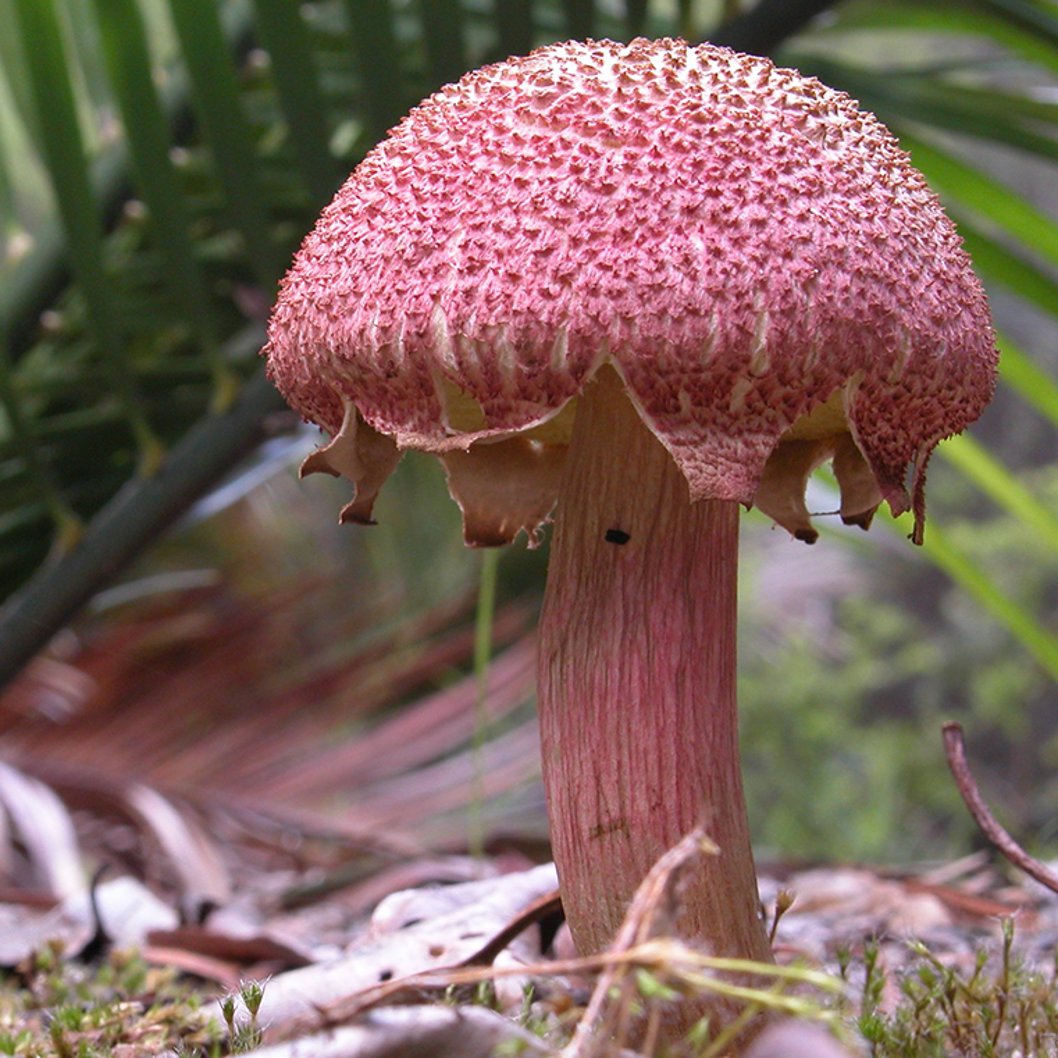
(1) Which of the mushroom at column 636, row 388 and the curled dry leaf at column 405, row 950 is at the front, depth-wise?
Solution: That would be the mushroom.
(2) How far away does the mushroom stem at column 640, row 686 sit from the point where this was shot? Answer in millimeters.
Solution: The mushroom stem at column 640, row 686 sits about 221 mm away.
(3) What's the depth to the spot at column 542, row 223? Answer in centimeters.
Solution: Roughly 19.4 cm from the viewpoint.
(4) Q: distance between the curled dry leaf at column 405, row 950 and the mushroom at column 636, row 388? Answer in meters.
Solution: Around 0.099 m, point to point.
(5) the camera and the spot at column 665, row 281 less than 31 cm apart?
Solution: yes
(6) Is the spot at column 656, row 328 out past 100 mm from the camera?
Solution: yes
